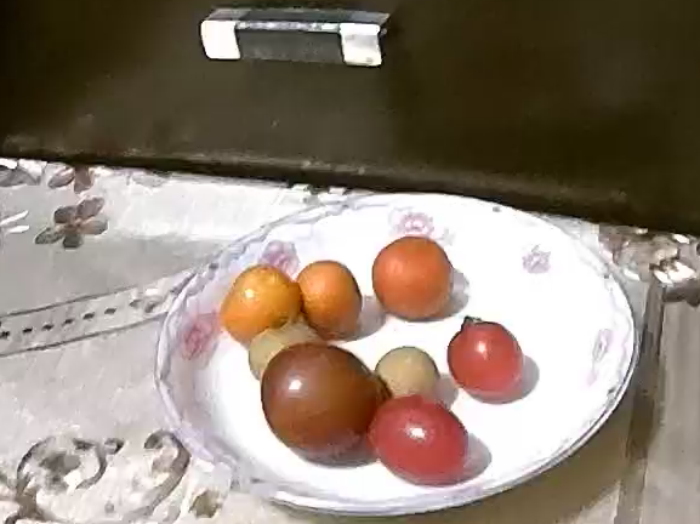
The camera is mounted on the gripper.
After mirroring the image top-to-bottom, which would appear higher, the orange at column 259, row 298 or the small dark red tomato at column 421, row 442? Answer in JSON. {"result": "the small dark red tomato"}
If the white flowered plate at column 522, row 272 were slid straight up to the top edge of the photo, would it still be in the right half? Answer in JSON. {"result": "yes"}
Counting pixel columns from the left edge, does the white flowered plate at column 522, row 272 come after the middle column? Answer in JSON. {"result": "yes"}
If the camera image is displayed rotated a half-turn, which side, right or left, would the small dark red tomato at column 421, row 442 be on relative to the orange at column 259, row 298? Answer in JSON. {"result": "left"}
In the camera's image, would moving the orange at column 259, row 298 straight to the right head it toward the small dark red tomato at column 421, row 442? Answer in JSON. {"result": "yes"}
